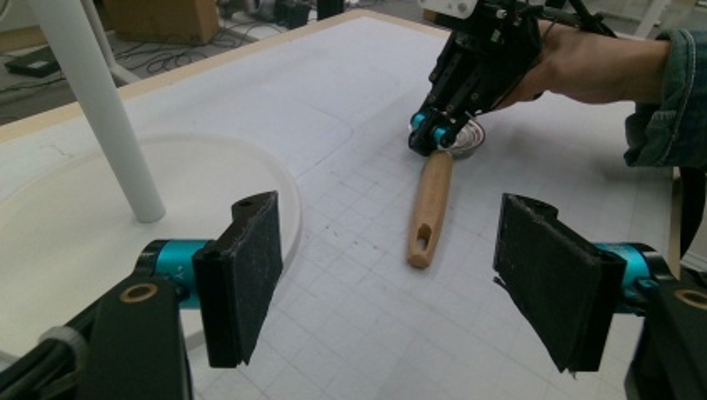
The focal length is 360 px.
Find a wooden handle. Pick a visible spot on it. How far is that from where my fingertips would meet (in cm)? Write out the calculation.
Where the fingertips would meet: pixel (387, 219), depth ≈ 11.2 cm
Wooden handle: pixel (432, 190), depth ≈ 27.9 cm
Forward = object depth − fingertip depth = 27.9 − 11.2 = 16.7 cm
Right of the fingertips ≈ 5.1 cm
Down from the fingertips ≈ -1.2 cm
Total distance = √(forward² + right² + down²) = √(16.7² + 5.1² + (-1.2)²) = 17.5 cm
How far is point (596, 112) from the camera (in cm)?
44.4
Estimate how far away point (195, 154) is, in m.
0.304
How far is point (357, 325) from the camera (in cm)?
21.1
